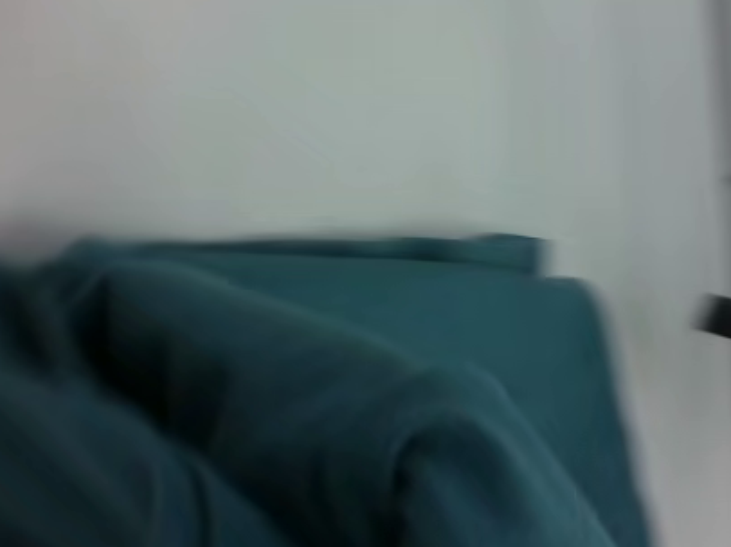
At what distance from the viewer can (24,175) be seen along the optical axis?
10.85 inches

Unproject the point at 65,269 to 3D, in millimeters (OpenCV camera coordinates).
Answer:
(-74, -1, 268)

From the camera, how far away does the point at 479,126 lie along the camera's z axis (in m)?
0.539

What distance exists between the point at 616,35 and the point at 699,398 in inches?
11.13

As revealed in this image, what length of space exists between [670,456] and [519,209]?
0.263m

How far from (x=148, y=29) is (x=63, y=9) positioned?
1.34 inches

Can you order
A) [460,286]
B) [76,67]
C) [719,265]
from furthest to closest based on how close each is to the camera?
[719,265]
[460,286]
[76,67]

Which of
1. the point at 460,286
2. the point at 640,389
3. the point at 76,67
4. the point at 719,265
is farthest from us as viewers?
the point at 719,265

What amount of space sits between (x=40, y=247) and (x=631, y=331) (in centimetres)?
50.1

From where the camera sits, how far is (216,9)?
0.356 meters

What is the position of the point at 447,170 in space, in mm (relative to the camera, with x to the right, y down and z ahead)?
(37, -47, 499)

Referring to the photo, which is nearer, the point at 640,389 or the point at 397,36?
the point at 397,36

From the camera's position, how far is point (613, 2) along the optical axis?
2.527 ft

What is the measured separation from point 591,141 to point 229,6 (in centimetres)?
37.9

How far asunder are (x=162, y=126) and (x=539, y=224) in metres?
0.307

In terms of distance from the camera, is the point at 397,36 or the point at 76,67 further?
the point at 397,36

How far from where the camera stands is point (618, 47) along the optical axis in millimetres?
771

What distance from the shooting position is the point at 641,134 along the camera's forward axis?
0.797 metres

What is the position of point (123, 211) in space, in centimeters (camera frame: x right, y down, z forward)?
(-6.8, -1.7, 30.5)

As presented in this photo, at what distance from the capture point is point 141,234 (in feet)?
1.015

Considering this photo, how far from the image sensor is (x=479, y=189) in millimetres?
530

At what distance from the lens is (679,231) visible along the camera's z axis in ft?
2.818

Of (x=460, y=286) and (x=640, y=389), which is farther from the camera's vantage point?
(x=640, y=389)
